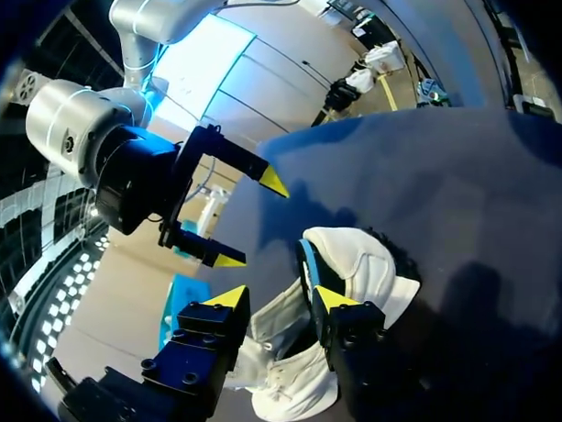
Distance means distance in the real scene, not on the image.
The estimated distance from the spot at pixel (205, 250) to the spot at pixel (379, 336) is 18 centimeters.
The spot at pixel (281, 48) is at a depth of 168 centimeters.
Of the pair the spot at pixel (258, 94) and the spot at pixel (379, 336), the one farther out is the spot at pixel (258, 94).
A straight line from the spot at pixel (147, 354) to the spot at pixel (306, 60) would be 377 centimeters long.
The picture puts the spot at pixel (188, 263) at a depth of 257 centimeters.
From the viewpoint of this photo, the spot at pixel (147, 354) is 122 centimeters away.
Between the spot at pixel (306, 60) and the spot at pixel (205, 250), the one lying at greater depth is the spot at pixel (306, 60).
